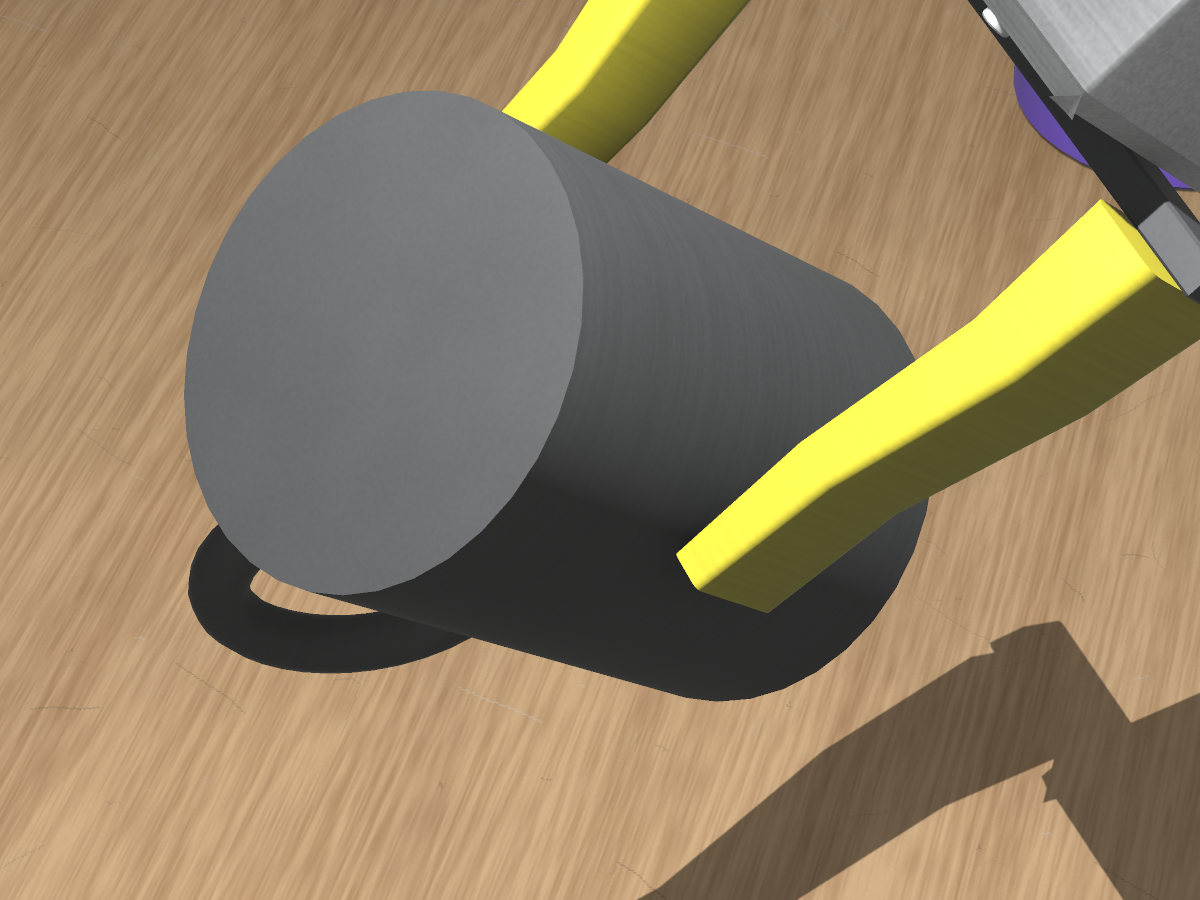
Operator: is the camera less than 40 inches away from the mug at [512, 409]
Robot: yes
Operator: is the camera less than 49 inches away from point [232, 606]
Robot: yes
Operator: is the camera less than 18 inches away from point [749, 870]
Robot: no
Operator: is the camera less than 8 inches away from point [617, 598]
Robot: no
